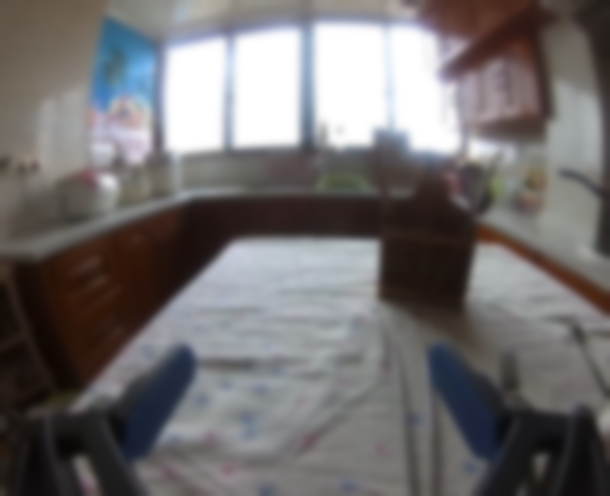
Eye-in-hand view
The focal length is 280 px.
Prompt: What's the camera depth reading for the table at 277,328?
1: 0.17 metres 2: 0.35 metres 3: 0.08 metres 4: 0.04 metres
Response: 2

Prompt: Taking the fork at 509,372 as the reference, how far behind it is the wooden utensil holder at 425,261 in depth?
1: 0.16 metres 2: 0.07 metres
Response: 1

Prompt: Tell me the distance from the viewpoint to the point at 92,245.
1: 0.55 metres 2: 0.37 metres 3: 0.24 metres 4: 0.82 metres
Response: 4

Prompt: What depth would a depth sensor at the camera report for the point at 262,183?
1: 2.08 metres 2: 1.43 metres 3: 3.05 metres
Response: 1

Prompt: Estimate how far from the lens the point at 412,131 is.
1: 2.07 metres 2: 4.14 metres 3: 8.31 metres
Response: 1

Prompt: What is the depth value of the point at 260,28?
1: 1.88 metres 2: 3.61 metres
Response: 1

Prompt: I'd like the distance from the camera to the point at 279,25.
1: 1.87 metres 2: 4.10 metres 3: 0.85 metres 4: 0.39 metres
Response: 1

